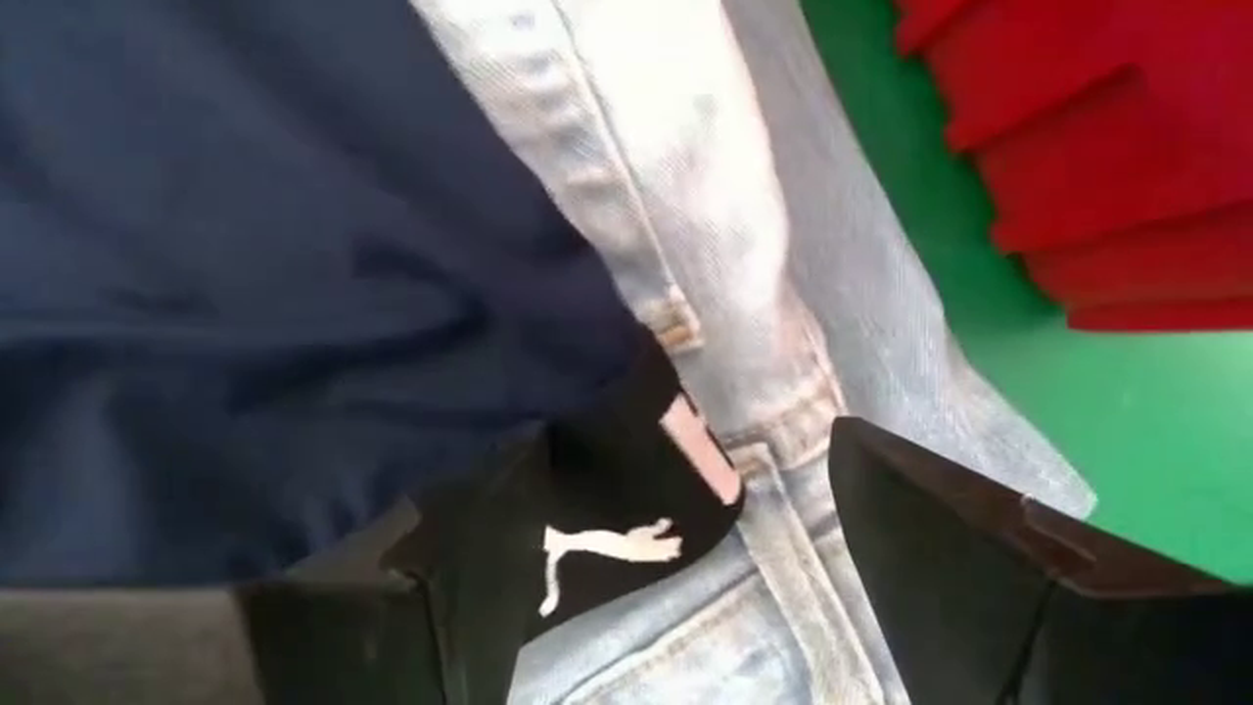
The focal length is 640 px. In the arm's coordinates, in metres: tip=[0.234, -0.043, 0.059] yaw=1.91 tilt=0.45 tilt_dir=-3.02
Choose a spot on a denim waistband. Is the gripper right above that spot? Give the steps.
Denim waistband: at (754, 441)
Going straight down, the gripper lands at: (671, 456)
Gap right in the picture ≈ 0.021 m
Gap up in the picture ≈ 0.002 m
Picture right, in the arm's axes = (cos(yaw), sin(yaw)) = (cos(1.91), sin(1.91)) = (-0.333, 0.943)
Picture up, in the arm's axes = (-sin(yaw), cos(yaw)) = (-0.943, -0.333)
Move = gap right × picture right + gap up × picture up = 0.021 × (-0.333, 0.943) + 0.002 × (-0.943, -0.333) = (-0.009, 0.019) m
Goal = tip + move = (0.234, -0.043) + (-0.009, 0.019) = (0.225, -0.024) m
Distance to move = √((-0.009)² + 0.019²) = 0.021 m
Lined up (within 0.02 m)? 0.021 ≥ 0.02, so no
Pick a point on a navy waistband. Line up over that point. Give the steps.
Navy waistband: at (490, 353)
Going straight down, the gripper lands at: (671, 456)
Gap right in the picture ≈ -0.034 m
Gap up in the picture ≈ 0.020 m
Picture right, in the arm's axes = (cos(yaw), sin(yaw)) = (cos(1.91), sin(1.91)) = (-0.333, 0.943)
Picture up, in the arm's axes = (-sin(yaw), cos(yaw)) = (-0.943, -0.333)
Move = gap right × picture right + gap up × picture up = -0.034 × (-0.333, 0.943) + 0.020 × (-0.943, -0.333) = (-0.008, -0.039) m
Goal = tip + move = (0.234, -0.043) + (-0.008, -0.039) = (0.226, -0.082) m
Distance to move = √((-0.008)² + (-0.039)²) = 0.040 m
Lined up already (within 0.02 m)? 0.040 ≥ 0.02, so no
